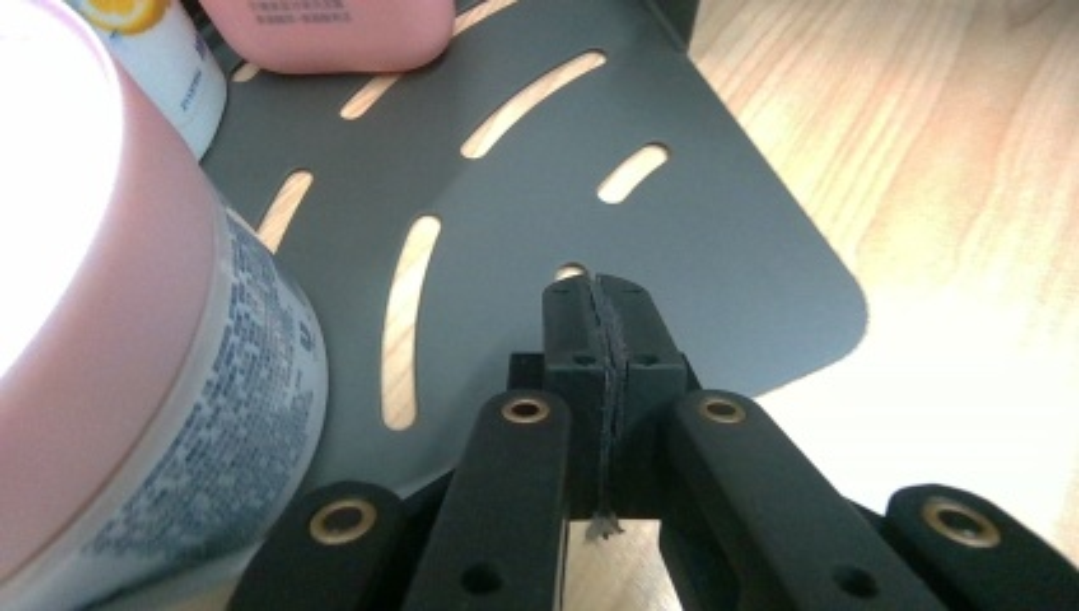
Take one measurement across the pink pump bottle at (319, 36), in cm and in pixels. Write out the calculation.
Actual size ≈ 6.2 cm
Edges: (225, 36), (449, 36)
Size in pixels = 449 − 225 = 224 px
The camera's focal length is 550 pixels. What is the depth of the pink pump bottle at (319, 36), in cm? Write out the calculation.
Distance = focal length × actual size / size in pixels = 550 × 6.2 / 224 = 15.2 cm
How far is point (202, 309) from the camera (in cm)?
7.7
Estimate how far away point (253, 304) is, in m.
0.091
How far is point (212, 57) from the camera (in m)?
0.159
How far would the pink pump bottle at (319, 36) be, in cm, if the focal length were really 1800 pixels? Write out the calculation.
Distance = focal length × actual size / size in pixels = 1800 × 6.2 / 224 = 49.8 cm
